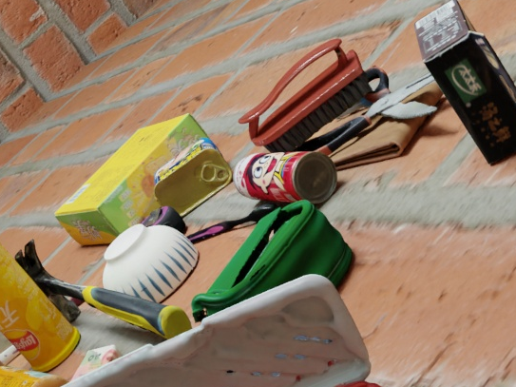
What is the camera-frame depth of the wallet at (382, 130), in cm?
91.7
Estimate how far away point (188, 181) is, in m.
1.12
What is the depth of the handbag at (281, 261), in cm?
77.3
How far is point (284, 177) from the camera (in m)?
0.91
